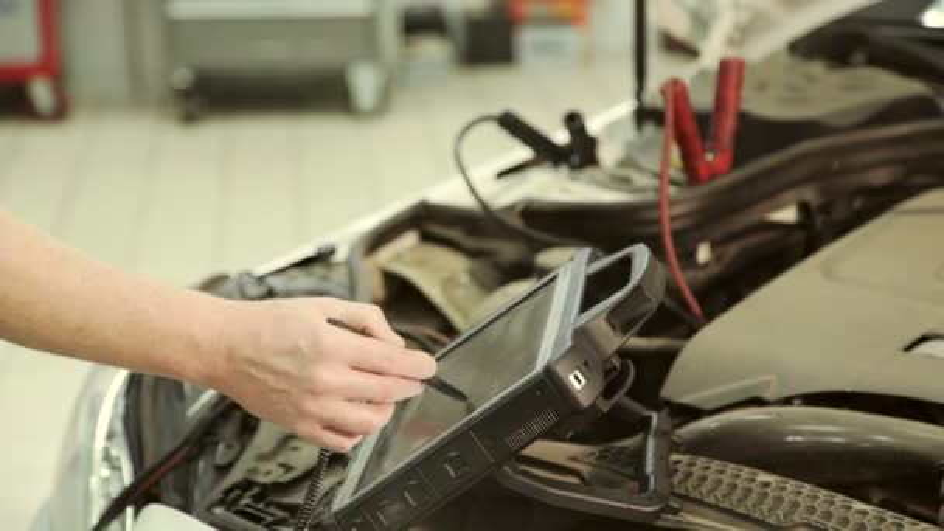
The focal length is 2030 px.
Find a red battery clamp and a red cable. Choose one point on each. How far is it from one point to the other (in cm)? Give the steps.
Red battery clamp: at (721, 124), depth ≈ 243.7 cm
Red cable: at (665, 199), depth ≈ 227.1 cm
Offset in the image plane ≈ 12.6 cm
Depth offset = 243.7 - 227.1 = 16.6 cm
Total distance = √(offset in the image plane² + depth offset²) = √(12.6² + 16.6²) = 20.8 cm
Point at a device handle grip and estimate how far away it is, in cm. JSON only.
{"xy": [623, 298], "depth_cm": 175.9}
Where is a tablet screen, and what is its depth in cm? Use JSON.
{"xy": [468, 374], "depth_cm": 188.1}
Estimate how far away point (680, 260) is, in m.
2.298
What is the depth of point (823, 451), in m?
1.895
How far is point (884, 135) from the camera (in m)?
2.408
